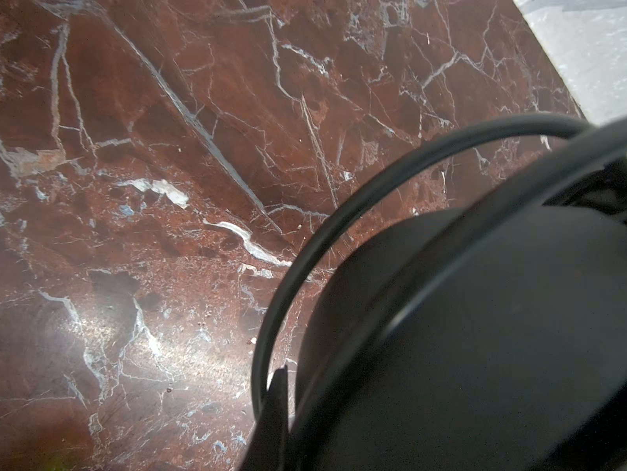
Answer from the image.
> Find the distance between the spot at x=34, y=82 and the spot at x=130, y=338. Report lengths in meters.
approx. 0.199m
> Any idea how far the spot at x=61, y=427 is from the spot at x=556, y=99, in meters?
approx. 0.769m
> Is the spot at x=556, y=99 nearer to the camera than the spot at x=34, y=82, or the other way round?
the spot at x=34, y=82
> Work out how far the spot at x=394, y=61 is from the camera's viewpoint. Report lengths in meters.
approx. 0.323m
> the camera and the spot at x=87, y=409 more than 0.41m apart? Reply YES or NO.
NO
> How far do you reckon the spot at x=87, y=409 is from the spot at x=394, y=61, in meters?
approx. 0.453m
> Quick one: depth of the spot at x=214, y=105, in meters?
approx. 0.237m
